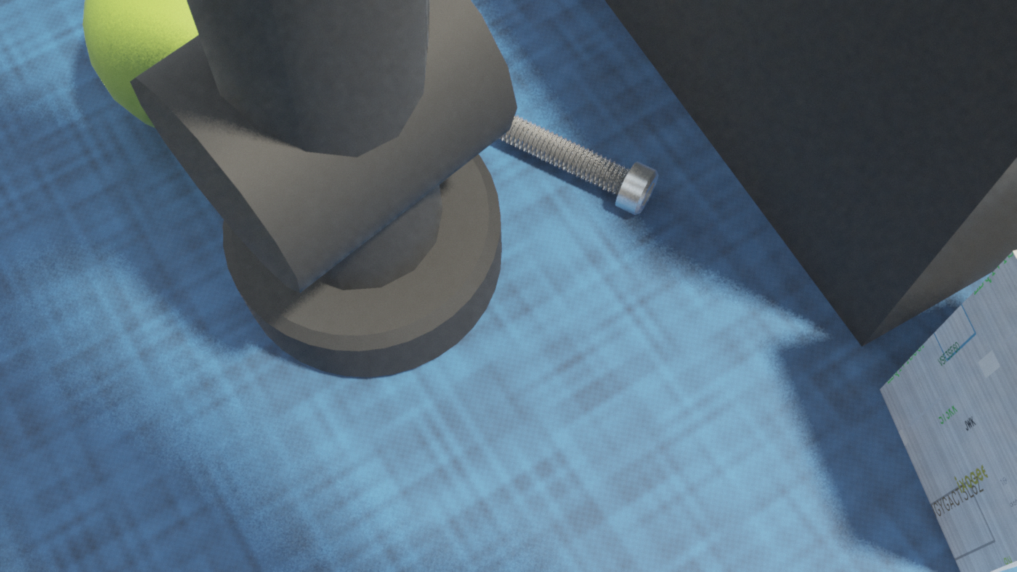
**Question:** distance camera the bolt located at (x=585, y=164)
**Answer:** 41.3 centimeters

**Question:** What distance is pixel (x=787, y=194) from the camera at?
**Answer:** 39.4 centimeters

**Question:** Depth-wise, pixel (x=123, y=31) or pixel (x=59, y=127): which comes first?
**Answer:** pixel (x=123, y=31)

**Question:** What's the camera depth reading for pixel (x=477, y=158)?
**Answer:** 39.3 centimeters

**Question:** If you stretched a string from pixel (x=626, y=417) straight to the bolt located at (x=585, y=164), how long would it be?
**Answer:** 9.7 centimeters

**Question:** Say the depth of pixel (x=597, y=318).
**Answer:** 40.3 centimeters

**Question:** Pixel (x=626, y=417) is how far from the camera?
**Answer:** 38.8 centimeters

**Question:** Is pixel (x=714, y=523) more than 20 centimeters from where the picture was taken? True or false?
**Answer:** true

